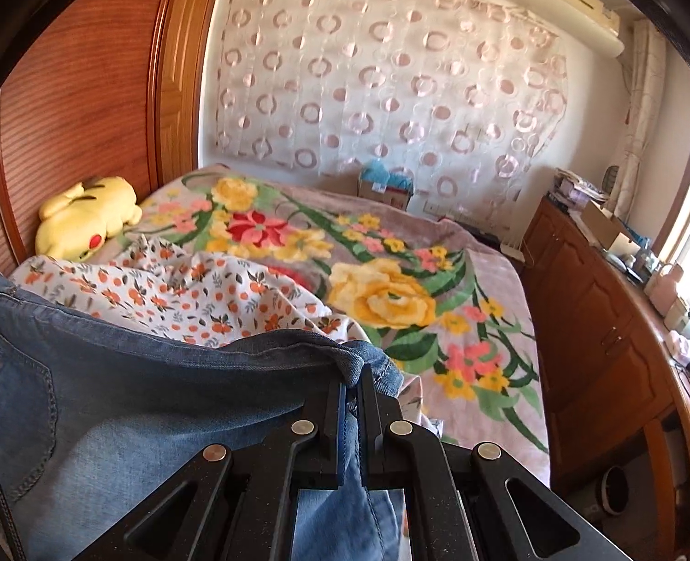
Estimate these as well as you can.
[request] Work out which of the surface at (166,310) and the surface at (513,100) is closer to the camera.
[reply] the surface at (166,310)
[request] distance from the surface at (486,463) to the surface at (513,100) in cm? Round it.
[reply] 180 cm
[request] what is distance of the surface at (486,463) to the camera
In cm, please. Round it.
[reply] 6 cm
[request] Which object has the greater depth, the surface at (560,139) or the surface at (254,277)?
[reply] the surface at (560,139)
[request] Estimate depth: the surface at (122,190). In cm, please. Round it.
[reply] 63 cm
